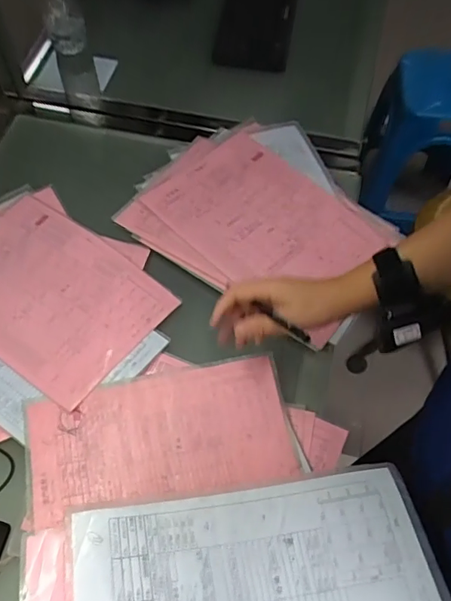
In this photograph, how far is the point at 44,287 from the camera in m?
0.649

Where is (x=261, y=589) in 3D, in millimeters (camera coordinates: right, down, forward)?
(32, 250, 369)

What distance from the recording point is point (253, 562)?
38.2 cm

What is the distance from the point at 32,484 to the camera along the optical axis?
49.9 centimetres

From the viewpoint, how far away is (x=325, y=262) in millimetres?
694

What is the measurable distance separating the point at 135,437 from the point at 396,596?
319mm

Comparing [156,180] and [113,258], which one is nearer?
[113,258]

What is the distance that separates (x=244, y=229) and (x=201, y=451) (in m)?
0.340

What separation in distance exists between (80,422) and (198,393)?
0.476 feet

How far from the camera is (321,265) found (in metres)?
0.693

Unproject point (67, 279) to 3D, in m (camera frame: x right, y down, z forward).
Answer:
(-0.213, -0.021, 0.654)

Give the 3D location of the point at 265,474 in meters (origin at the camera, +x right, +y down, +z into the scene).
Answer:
(0.046, 0.201, 0.516)

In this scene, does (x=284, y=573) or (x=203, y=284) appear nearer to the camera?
(x=284, y=573)

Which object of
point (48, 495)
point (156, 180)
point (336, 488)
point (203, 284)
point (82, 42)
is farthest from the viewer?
point (82, 42)

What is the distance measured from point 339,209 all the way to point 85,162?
16.37 inches

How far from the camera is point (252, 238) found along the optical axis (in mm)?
716

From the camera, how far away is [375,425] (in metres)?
1.545

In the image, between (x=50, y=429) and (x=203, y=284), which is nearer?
(x=50, y=429)

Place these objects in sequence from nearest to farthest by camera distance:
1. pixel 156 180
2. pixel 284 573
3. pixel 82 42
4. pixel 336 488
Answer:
1. pixel 284 573
2. pixel 336 488
3. pixel 156 180
4. pixel 82 42

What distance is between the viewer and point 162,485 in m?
0.507

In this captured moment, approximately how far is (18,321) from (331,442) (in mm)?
430

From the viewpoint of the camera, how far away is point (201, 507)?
0.406 meters

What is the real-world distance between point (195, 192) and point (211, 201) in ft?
0.092
